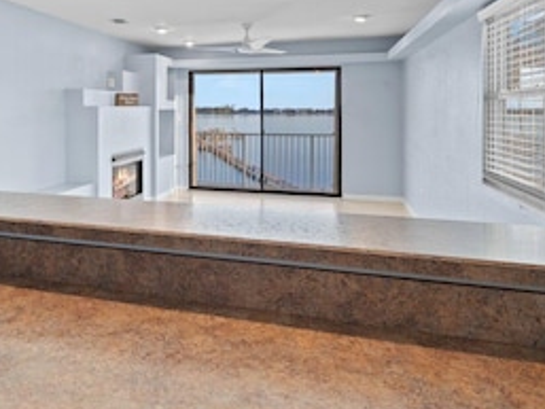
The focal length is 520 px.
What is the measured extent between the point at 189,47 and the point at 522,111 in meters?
5.34

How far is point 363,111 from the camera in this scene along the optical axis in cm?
814

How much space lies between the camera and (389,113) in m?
8.08

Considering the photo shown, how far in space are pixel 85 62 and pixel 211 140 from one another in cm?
353

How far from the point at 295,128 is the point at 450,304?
7740 mm

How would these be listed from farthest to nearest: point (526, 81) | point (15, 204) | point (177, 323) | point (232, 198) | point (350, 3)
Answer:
point (232, 198), point (350, 3), point (526, 81), point (15, 204), point (177, 323)

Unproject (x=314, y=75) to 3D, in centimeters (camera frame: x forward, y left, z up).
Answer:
(845, -61, 212)

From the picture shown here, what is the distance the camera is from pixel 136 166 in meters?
6.87

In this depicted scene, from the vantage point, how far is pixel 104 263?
136 cm

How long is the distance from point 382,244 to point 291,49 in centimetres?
684

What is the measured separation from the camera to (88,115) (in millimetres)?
5403

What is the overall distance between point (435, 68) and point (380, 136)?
7.93 ft

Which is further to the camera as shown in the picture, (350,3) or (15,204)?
(350,3)

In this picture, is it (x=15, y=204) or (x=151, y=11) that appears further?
(x=151, y=11)

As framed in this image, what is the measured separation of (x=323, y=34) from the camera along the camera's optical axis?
684 cm

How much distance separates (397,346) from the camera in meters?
1.19

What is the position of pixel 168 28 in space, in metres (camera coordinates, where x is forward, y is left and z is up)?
(5.78, 1.23, 2.08)

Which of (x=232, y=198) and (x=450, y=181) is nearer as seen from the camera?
(x=450, y=181)

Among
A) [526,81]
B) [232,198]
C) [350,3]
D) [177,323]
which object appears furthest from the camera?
[232,198]

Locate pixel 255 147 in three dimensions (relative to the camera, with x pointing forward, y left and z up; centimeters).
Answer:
(888, 36, 102)

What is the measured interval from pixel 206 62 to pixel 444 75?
12.6 feet

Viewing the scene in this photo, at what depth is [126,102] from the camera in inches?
246

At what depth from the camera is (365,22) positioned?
19.1 ft
